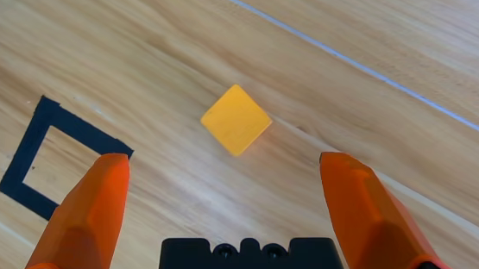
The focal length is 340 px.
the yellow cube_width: 3.9 cm
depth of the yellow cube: 24.6 cm
